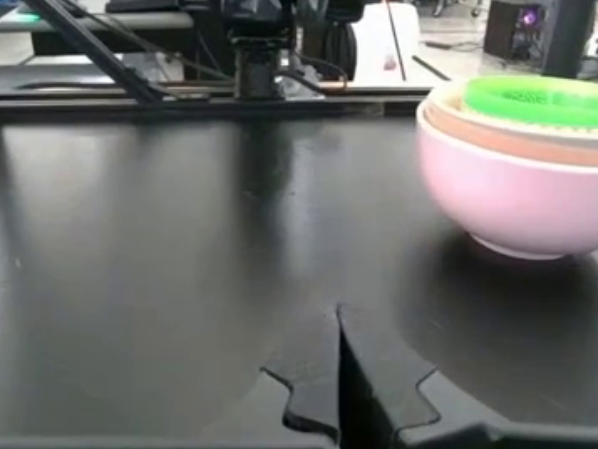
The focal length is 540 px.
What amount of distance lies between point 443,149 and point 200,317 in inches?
7.69

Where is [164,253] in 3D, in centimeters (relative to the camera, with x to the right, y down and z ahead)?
(-10.2, 2.2, 40.8)

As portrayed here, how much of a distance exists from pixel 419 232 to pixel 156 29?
0.783 metres

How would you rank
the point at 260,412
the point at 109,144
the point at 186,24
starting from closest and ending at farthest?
the point at 260,412 → the point at 109,144 → the point at 186,24

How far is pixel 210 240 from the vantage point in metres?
0.426

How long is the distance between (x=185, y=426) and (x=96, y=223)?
244mm

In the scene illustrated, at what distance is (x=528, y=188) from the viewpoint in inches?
13.12

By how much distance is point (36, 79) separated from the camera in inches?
33.60

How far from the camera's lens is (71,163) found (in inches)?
22.55

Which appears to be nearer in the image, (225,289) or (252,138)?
(225,289)

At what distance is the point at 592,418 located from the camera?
0.278 metres

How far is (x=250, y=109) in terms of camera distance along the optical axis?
0.710 m

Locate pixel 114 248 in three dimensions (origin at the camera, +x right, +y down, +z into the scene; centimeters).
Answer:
(-14.4, 1.9, 41.6)

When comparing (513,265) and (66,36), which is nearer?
(513,265)

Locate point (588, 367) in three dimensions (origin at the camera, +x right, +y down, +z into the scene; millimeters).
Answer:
(161, 80, 308)

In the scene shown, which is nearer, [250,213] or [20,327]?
[20,327]

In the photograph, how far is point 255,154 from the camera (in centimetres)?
58.8

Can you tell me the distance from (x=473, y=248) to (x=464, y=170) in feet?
0.276

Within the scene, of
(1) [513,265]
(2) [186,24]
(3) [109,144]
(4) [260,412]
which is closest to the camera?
(4) [260,412]

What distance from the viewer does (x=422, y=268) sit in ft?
1.290

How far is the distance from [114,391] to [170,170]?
1.007ft

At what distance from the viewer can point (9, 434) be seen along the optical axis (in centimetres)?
25.6
